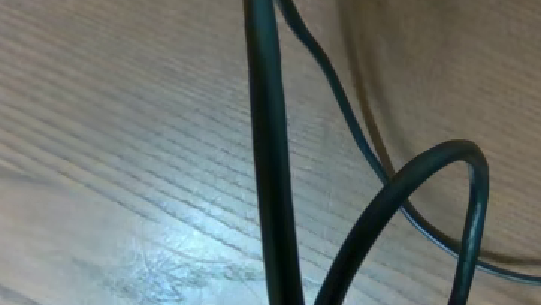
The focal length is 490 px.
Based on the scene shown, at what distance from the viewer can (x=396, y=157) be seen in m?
0.241

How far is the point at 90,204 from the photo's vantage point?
256mm

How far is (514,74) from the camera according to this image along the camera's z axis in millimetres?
230

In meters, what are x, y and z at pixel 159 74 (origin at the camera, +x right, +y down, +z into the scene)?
(-0.053, -0.038, 0.244)

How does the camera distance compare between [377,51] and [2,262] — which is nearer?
[377,51]

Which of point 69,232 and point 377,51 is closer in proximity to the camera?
point 377,51

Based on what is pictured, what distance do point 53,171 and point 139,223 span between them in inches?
1.99

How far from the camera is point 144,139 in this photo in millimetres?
249

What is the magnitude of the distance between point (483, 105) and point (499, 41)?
0.031 metres

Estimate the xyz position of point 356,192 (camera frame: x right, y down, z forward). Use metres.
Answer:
(0.044, 0.020, 0.244)

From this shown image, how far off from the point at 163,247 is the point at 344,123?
0.113 m

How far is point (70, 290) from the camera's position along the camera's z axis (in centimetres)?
26.3

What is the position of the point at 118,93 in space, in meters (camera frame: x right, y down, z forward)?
(-0.074, -0.029, 0.247)

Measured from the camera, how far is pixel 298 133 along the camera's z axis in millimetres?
243

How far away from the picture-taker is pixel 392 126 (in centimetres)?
23.8

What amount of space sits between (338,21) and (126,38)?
0.335 feet

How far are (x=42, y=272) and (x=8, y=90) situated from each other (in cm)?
9.5

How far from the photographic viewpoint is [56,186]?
0.841ft

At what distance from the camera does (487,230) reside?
0.241 meters
